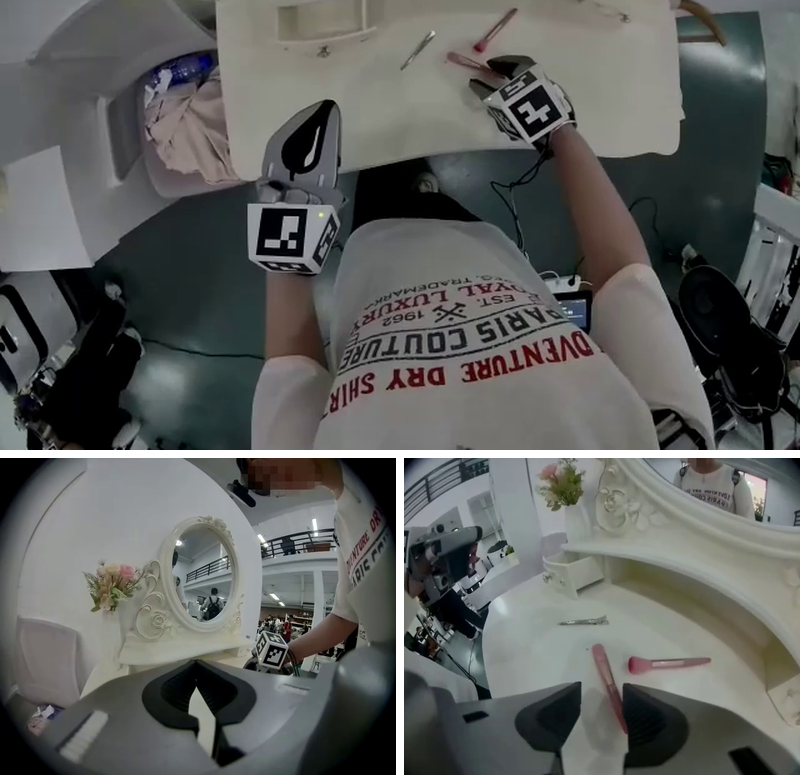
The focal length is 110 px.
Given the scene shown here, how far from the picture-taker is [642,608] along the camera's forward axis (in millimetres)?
201

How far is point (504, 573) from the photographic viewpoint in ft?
2.271

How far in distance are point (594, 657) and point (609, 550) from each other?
18.0 cm

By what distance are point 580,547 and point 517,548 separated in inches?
32.18

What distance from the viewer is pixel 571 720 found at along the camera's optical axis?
0.067 metres

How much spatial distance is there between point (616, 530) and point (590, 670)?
1.118 ft

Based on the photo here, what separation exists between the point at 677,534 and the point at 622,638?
0.235 m

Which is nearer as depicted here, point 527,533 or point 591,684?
point 591,684

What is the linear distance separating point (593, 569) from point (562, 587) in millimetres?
79

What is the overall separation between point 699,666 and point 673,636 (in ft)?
0.192

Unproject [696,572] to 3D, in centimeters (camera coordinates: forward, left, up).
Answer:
(11.1, -11.5, 5.7)

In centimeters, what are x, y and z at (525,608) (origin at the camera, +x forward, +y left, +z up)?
(24.2, 18.5, 2.1)

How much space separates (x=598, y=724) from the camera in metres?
0.084

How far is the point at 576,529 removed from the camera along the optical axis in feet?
1.078

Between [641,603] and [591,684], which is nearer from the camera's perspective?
[591,684]

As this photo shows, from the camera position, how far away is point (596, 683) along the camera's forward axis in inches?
4.58

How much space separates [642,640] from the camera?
15.1 cm

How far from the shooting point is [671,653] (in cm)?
13.2

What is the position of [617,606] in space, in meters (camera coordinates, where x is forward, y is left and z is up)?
(0.209, -0.028, 0.018)

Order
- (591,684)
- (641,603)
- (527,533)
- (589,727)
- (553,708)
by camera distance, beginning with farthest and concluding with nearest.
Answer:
(527,533) > (641,603) > (591,684) > (589,727) > (553,708)

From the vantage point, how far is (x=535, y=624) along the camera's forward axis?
197 mm

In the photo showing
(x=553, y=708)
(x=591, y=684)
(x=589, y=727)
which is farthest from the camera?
(x=591, y=684)
